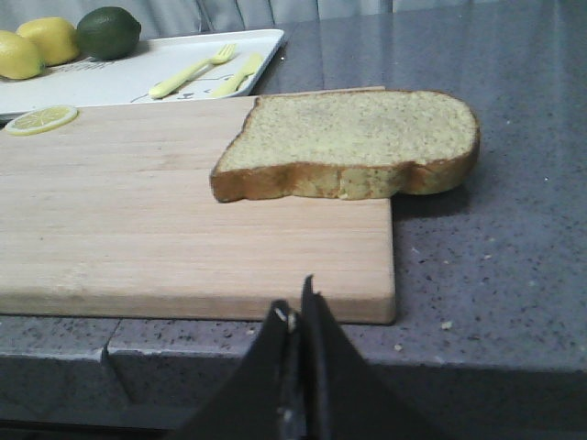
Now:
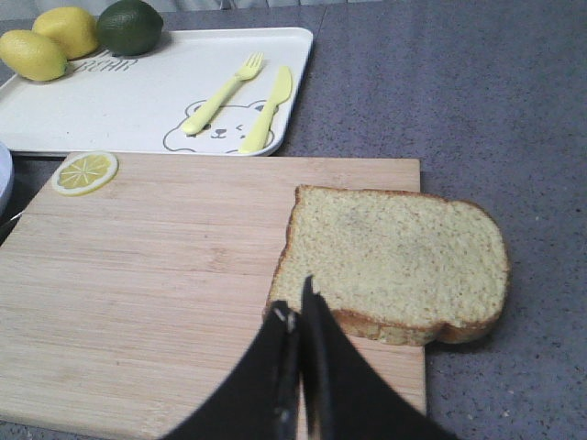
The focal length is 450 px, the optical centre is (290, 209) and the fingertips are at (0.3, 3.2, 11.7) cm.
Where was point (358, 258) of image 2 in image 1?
[317, 131]
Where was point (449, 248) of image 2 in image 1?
[414, 118]
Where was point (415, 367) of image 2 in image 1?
[379, 212]
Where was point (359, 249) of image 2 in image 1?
[319, 126]
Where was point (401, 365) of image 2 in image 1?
[364, 212]
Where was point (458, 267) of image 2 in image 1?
[423, 128]
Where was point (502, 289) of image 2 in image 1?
[470, 138]
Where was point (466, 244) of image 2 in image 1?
[431, 115]
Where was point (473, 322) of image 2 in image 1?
[440, 159]
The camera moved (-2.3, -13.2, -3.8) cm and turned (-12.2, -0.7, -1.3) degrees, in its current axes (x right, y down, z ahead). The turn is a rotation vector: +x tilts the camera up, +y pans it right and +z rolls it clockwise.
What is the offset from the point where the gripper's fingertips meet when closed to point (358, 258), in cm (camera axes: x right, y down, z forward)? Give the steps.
Match in image 1: (317, 131)
Lens distortion: small
With the camera's turn undone = (317, 131) rotated by (12.2, 0.7, 1.3) degrees = (327, 28)
Disparity in y = 28 - 258 = -230 px
Pixels from centre = 28 - 209 = -181 px
Depth = (focal length × move down - pixels from centre × move ahead) / disparity = (450 × (-13.2) - (-181) × (-3.8)) / (-230) = (-5940 - 687.8) / (-230) = -6627.8 / (-230) = 28.8 cm
Right of the camera = (x - centre x) × depth / focal length = (358 - 290) × 28.8 / 450 = 4.4 cm
Down from the camera = (y - centre y) × depth / focal length = (258 - 209) × 28.8 / 450 = 3.1 cm
Offset = (right, down, depth) - fingertips = (4.4, 3.1, 28.8) - (0.3, 3.2, 11.7) = (4.1, -0.1, 17.1) cm
Between the fingers? no
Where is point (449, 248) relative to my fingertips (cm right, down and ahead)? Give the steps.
Match in image 1: (414, 118)
Lens distortion: small
With the camera's turn undone = (414, 118) rotated by (12.2, 0.7, 1.3) degrees = (432, 15)
Disparity in y = 15 - 248 = -233 px
Pixels from centre = 15 - 209 = -194 px
Depth = (focal length × move down - pixels from centre × move ahead) / disparity = (450 × (-13.2) - (-194) × (-3.8)) / (-233) = (-5940 - 737.2) / (-233) = -6677.2 / (-233) = 28.7 cm
Right of the camera = (x - centre x) × depth / focal length = (449 - 290) × 28.7 / 450 = 10.1 cm
Down from the camera = (y - centre y) × depth / focal length = (248 - 209) × 28.7 / 450 = 2.5 cm
Offset = (right, down, depth) - fingertips = (10.1, 2.5, 28.7) - (0.3, 3.2, 11.7) = (9.8, -0.7, 17.0) cm
Between the fingers? no
